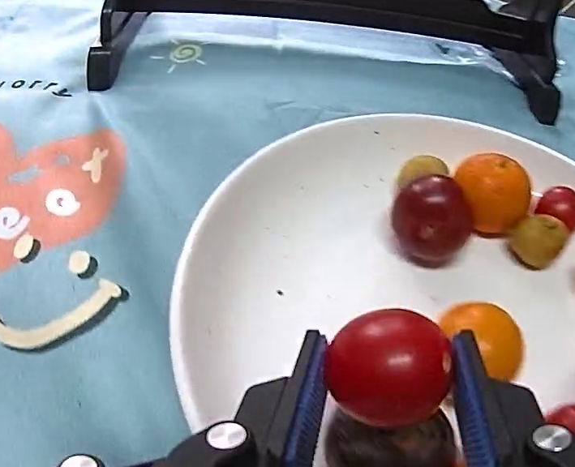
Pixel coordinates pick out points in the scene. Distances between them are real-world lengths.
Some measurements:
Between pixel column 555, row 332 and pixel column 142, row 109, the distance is 0.260 metres.
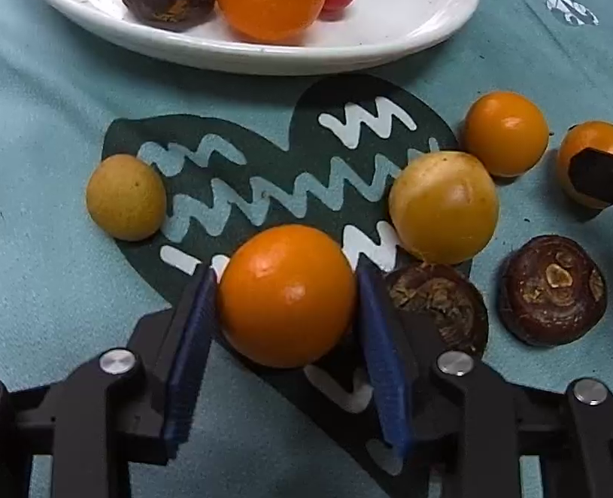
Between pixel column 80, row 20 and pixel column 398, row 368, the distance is 0.153 metres.
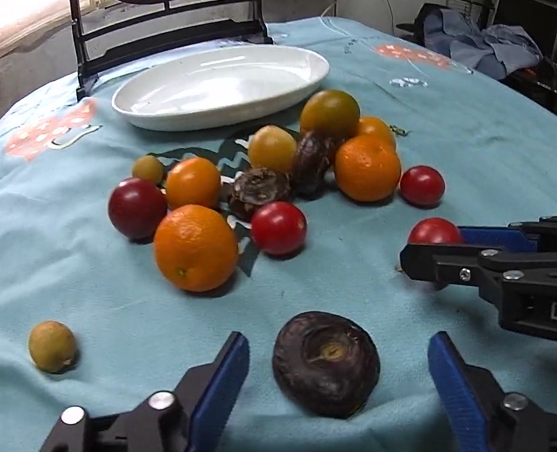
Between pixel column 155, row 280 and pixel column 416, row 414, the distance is 0.151 metres.
